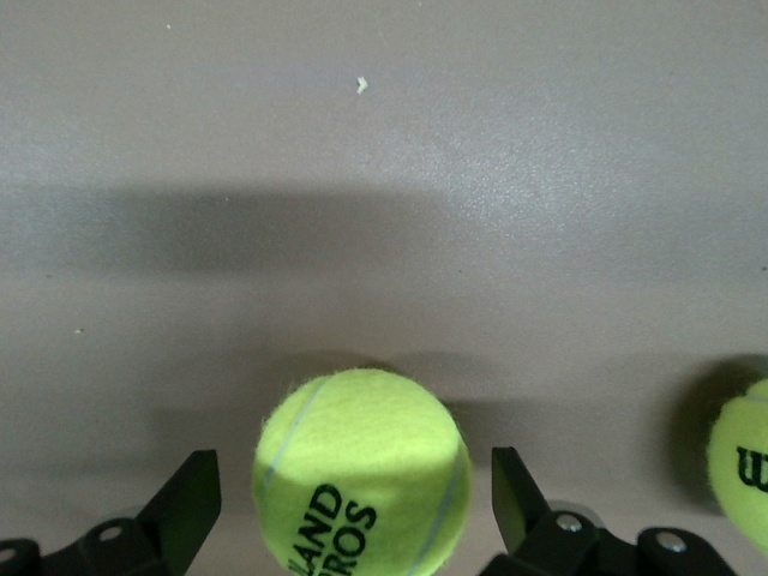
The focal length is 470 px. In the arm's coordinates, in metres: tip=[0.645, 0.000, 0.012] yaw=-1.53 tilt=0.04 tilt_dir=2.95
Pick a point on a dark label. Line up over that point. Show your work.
Dark label: at (331, 533)
Spot straight below the gripper: (356, 458)
Error right in the picture: about -0.003 m
Error up in the picture: about 0.004 m
Picture right, in the arm's axes = (cos(yaw), sin(yaw)) = (cos(-1.53), sin(-1.53)) = (0.041, -0.999)
Picture up, in the arm's axes = (-sin(yaw), cos(yaw)) = (0.999, 0.041)
Move = error right * picture right + error up * picture up = -0.003 * (0.041, -0.999) + 0.004 * (0.999, 0.041) = (0.004, 0.003) m
New position = tip + move = (0.645, 0.000) + (0.004, 0.003) = (0.649, 0.003) m
Distance to move = sqrt(0.004^2 + 0.003^2) = 0.005 m
Already lined up (within 0.02 m)? 0.005 < 0.02, so yes
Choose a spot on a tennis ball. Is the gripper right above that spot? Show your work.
Tennis ball: at (364, 471)
Spot straight below the gripper: (356, 458)
Error right in the picture: about 0.005 m
Error up in the picture: about 0.020 m (measured parallel to the ground, though from here the point appears below the landing spot)
Picture right, in the arm's axes = (cos(yaw), sin(yaw)) = (cos(-1.53), sin(-1.53)) = (0.041, -0.999)
Picture up, in the arm's axes = (-sin(yaw), cos(yaw)) = (0.999, 0.041)
Move = error right * picture right + error up * picture up = 0.005 * (0.041, -0.999) + 0.020 * (0.999, 0.041) = (0.020, -0.004) m
New position = tip + move = (0.645, 0.000) + (0.020, -0.004) = (0.665, -0.004) m
Distance to move = sqrt(0.020^2 + (-0.004)^2) = 0.02040 m
Lined up (within 0.02 m)? 0.02040 >= 0.02, so no
